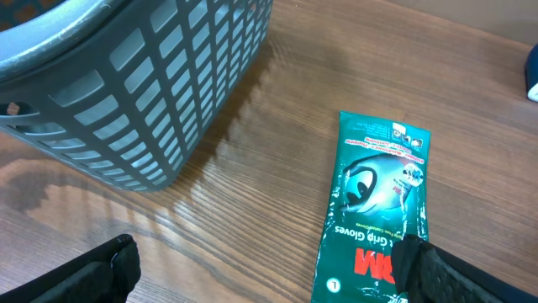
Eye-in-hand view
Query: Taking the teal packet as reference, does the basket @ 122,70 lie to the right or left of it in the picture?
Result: left
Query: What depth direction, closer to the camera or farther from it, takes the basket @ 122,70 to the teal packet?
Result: farther
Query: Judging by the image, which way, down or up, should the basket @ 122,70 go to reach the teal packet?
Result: down
